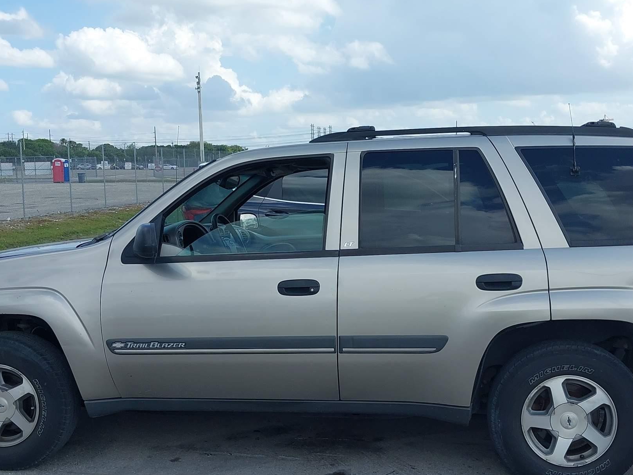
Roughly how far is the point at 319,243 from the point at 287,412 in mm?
1012

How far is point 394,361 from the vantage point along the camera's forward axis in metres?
4.29

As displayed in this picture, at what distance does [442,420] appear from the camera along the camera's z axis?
4.71 m

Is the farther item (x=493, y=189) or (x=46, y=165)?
(x=46, y=165)

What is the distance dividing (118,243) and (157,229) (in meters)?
0.29

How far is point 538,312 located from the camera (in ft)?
13.6

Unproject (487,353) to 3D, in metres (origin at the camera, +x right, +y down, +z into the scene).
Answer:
(0.88, 0.60, 4.29)

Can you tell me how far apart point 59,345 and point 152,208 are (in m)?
0.95

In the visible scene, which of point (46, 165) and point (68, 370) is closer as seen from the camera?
point (68, 370)

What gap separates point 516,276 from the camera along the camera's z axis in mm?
4200

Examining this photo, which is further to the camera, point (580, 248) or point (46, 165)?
point (46, 165)

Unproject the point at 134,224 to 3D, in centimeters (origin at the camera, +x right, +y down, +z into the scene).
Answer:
(-100, -7, 462)

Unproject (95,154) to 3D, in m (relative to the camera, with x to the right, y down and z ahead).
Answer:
(-9.30, -3.48, 35.56)

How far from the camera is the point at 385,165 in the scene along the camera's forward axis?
4.53 m

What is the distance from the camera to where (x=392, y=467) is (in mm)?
4625

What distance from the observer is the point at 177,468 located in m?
4.68

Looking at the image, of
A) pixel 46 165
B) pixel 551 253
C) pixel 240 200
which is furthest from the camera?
pixel 46 165

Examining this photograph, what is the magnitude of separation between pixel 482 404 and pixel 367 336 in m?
0.85

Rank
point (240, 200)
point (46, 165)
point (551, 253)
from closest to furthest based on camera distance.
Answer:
point (551, 253), point (240, 200), point (46, 165)

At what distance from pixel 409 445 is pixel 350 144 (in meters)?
1.82

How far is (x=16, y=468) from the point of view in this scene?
467cm

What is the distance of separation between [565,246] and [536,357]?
582 mm

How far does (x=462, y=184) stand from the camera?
14.6 ft
